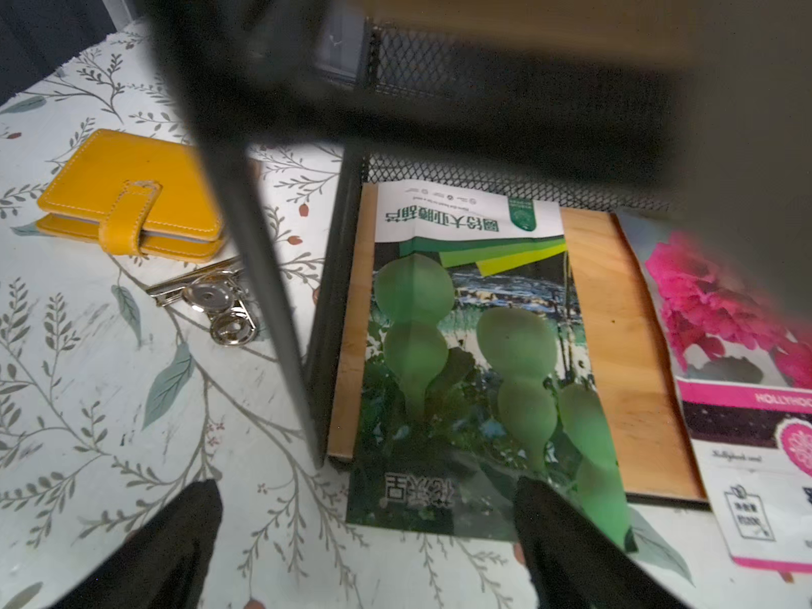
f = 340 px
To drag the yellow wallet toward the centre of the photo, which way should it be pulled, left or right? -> Right.
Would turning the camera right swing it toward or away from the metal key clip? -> Away from.
